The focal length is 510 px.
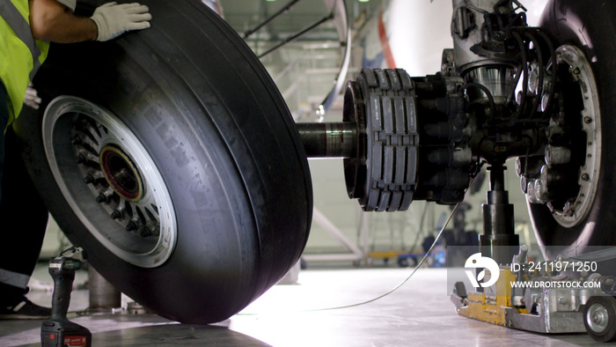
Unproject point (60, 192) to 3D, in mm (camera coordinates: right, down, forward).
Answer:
(-810, 62, 1666)

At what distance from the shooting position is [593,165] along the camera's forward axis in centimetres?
167

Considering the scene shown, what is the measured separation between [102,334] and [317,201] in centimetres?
955

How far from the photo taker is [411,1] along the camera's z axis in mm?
3189

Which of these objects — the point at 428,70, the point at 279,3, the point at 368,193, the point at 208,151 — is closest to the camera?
the point at 208,151

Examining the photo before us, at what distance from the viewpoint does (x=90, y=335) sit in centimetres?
134

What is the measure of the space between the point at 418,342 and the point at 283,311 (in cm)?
100

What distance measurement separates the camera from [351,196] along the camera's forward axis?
1.96m

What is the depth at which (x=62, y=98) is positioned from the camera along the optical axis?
143 centimetres

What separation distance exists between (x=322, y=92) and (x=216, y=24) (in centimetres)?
850

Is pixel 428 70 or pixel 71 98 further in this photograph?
pixel 428 70

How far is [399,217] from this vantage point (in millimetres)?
11016

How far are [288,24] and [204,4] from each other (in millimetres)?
10816

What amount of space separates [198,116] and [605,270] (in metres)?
1.23

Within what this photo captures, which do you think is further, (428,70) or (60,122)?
(428,70)

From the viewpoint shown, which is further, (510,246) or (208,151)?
(510,246)

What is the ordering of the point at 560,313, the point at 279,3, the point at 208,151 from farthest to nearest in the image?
the point at 279,3 > the point at 560,313 > the point at 208,151

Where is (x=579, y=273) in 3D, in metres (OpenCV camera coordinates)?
(0.83, 0.30, 1.55)

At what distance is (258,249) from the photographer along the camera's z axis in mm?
1285

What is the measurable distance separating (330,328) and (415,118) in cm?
77

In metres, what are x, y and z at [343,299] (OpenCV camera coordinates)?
(0.21, 0.74, 2.98)

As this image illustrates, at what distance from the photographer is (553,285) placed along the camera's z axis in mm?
1563

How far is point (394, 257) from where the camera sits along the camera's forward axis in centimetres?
948
